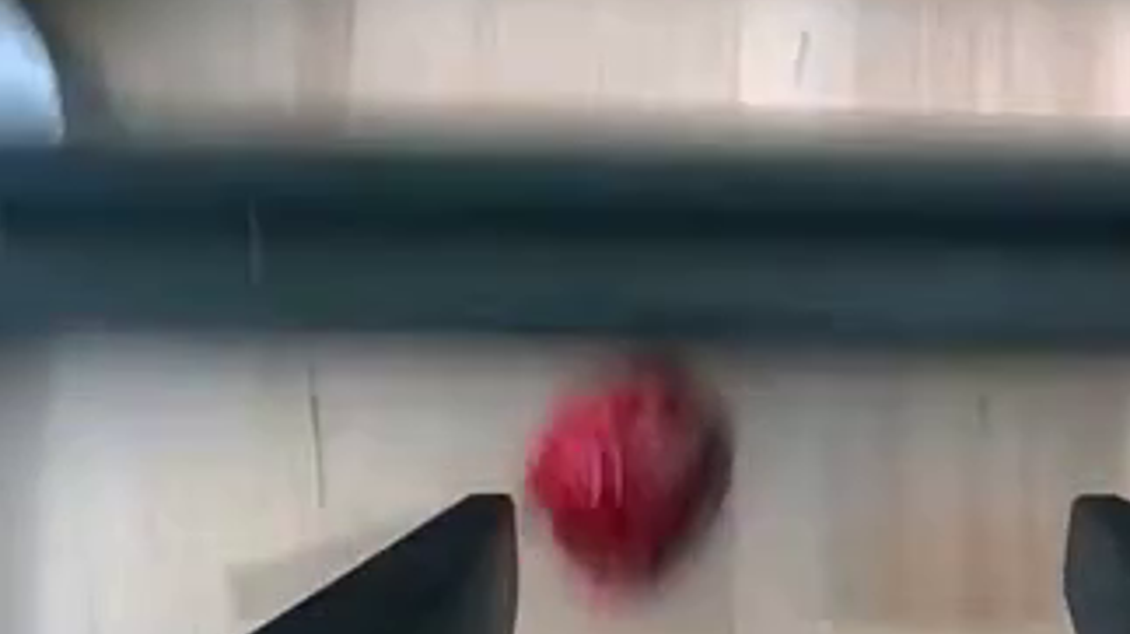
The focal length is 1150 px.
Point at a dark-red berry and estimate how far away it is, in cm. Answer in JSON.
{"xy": [624, 467], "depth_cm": 11.2}
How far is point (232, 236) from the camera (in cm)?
10.7
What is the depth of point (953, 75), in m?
0.13
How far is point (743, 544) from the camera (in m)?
0.12
